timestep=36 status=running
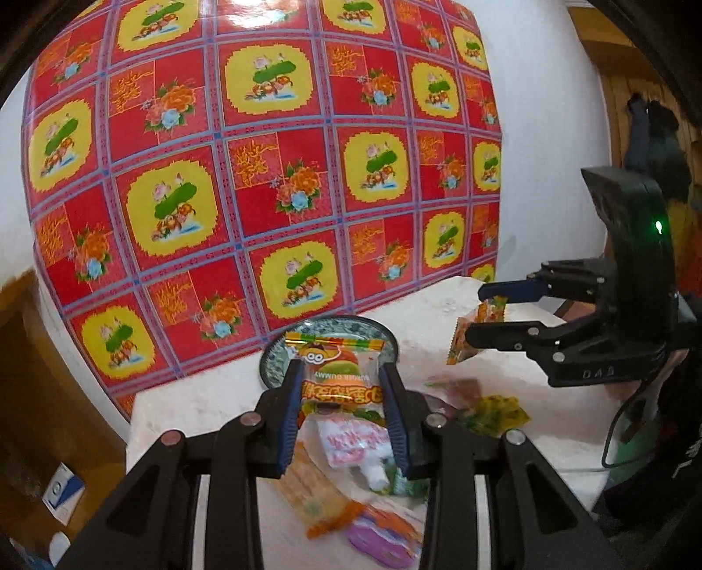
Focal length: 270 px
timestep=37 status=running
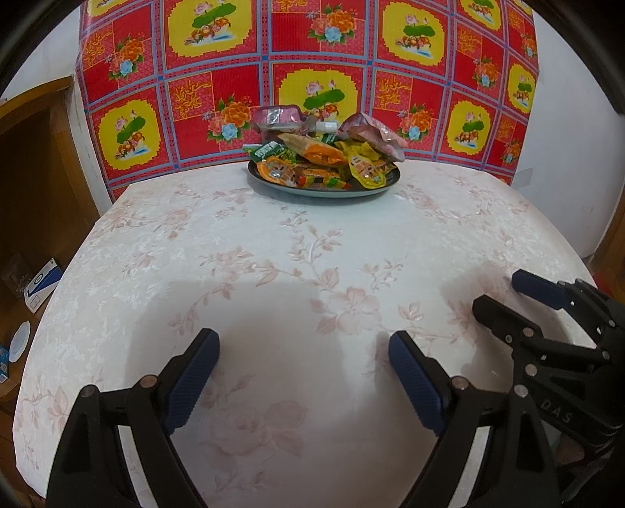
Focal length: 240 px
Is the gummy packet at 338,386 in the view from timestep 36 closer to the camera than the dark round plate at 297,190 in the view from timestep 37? Yes.
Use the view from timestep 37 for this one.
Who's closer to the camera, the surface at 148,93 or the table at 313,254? The table at 313,254.
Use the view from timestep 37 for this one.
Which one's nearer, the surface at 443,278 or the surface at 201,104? The surface at 443,278.
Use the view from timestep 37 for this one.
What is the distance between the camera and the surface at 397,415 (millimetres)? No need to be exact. Approximately 89 mm.
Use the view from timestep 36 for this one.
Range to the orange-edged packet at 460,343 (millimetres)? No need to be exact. Approximately 185 mm.
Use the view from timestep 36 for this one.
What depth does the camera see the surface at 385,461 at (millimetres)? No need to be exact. Approximately 189 mm.
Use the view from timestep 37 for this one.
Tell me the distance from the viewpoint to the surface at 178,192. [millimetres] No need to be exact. Approximately 248 mm.
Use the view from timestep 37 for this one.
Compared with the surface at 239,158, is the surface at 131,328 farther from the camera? No.
